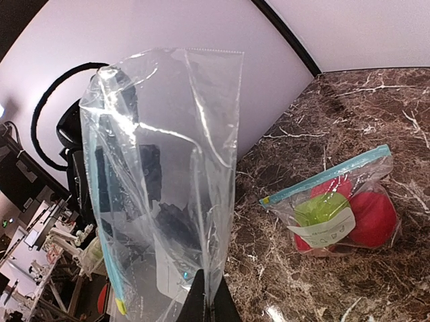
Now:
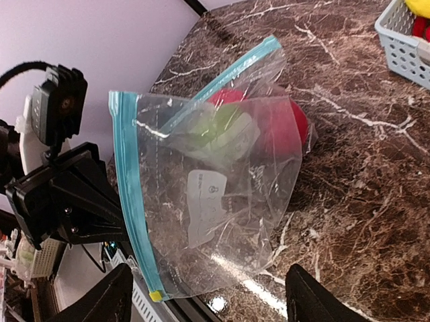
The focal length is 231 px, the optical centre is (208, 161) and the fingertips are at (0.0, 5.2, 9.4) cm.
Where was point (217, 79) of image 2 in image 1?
[331, 170]
